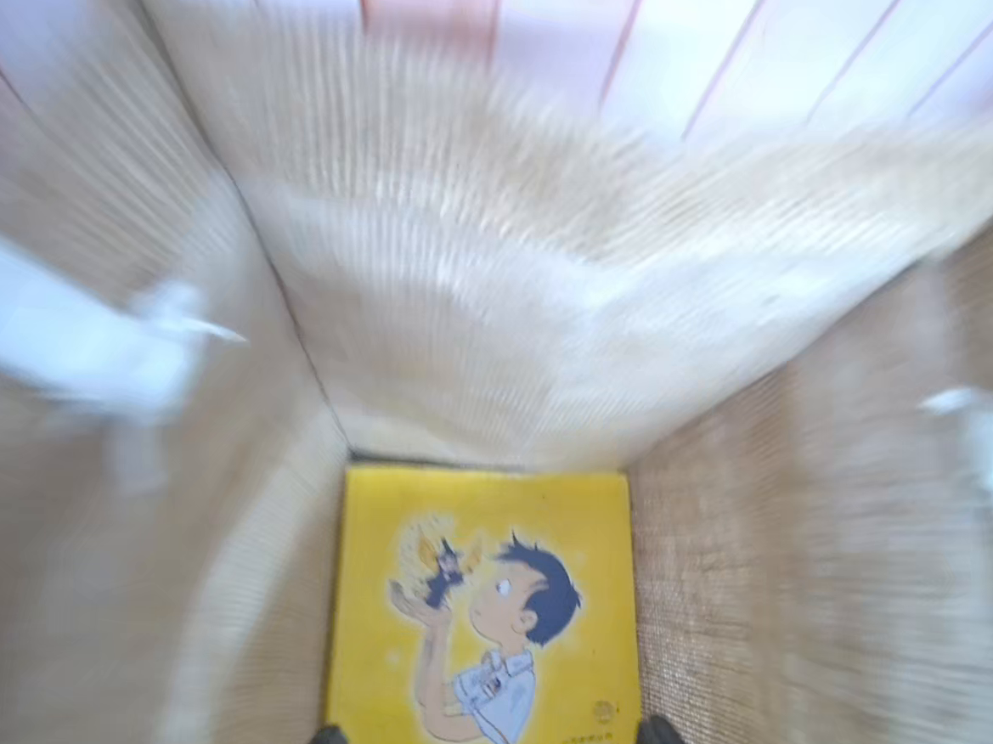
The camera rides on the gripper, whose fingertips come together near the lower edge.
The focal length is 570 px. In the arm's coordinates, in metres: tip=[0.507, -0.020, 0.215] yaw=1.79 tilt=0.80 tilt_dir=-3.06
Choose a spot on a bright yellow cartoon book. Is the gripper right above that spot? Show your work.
Bright yellow cartoon book: at (482, 686)
Spot straight below the gripper: (437, 668)
Gap right in the image ≈ 0.021 m
Gap up in the image ≈ -0.008 m
Image right, in the arm's axes = (cos(yaw), sin(yaw)) = (cos(1.79), sin(1.79)) = (-0.217, 0.976)
Image up, in the arm's axes = (-sin(yaw), cos(yaw)) = (-0.976, -0.217)
Move = gap right × image right + gap up × image up = 0.021 × (-0.217, 0.976) + (-0.008) × (-0.976, -0.217) = (0.003, 0.022) m
Goal = tip + move = (0.507, -0.020) + (0.003, 0.022) = (0.510, 0.002) m
Distance to move = √(0.003² + 0.022²) = 0.022 m
Lined up (within 0.02 m)? 0.022 ≥ 0.02, so no
